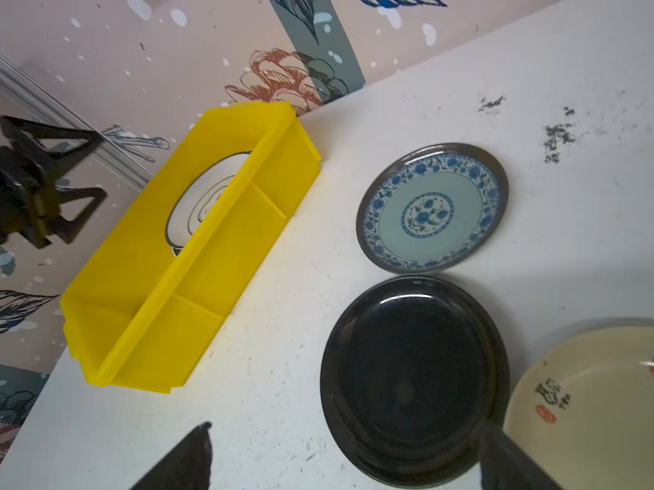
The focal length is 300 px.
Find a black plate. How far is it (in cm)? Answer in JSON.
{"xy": [415, 371], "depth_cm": 25.0}
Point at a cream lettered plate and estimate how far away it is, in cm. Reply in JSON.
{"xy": [643, 412], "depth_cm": 17.9}
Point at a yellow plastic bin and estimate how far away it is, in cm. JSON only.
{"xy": [146, 303], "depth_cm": 31.6}
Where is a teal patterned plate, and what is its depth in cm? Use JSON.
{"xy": [433, 205], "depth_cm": 31.8}
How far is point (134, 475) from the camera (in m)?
0.349
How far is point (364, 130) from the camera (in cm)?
44.5
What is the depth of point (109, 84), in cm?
59.9
